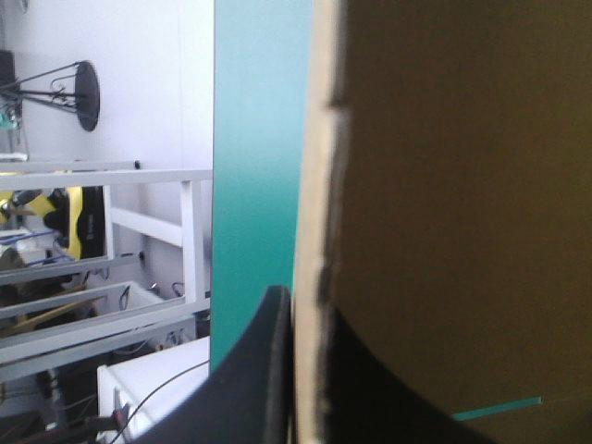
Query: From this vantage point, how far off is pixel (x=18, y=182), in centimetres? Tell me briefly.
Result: Depth: 117.4 centimeters.
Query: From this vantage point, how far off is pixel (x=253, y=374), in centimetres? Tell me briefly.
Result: Depth: 7.7 centimeters.
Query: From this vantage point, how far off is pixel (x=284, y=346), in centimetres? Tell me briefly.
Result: Depth: 8.7 centimeters.
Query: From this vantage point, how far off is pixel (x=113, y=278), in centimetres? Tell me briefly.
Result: Depth: 241.5 centimeters.
